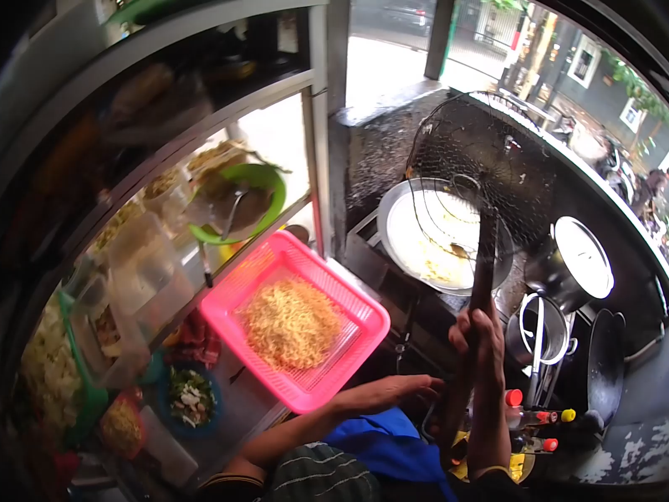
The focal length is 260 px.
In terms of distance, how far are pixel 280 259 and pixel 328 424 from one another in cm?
48.5

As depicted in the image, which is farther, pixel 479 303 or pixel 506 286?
pixel 506 286

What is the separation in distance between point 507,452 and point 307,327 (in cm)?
51.5

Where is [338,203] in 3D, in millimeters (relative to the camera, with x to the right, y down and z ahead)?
(13, -158, 844)

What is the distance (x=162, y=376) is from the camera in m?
0.539

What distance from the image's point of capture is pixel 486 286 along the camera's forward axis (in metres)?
0.339

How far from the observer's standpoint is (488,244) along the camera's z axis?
351mm

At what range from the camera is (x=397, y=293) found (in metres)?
0.882

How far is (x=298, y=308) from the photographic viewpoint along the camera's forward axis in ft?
2.009

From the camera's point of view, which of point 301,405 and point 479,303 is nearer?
point 479,303

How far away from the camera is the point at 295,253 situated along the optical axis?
669 millimetres

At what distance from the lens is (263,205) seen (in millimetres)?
518

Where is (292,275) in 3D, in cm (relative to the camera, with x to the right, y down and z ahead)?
(-11.7, 6.7, 71.5)

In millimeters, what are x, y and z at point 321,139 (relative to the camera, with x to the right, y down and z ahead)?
(-23, -187, 403)

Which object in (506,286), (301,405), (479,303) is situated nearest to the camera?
(479,303)

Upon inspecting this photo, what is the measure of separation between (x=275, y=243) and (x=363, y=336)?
344 mm

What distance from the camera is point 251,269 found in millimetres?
659

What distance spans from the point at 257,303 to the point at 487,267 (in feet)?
1.773

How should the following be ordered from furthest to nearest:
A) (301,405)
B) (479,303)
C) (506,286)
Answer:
(506,286) > (301,405) > (479,303)

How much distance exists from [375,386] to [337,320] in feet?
1.004

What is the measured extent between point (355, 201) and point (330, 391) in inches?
22.64

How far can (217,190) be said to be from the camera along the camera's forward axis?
1.677ft
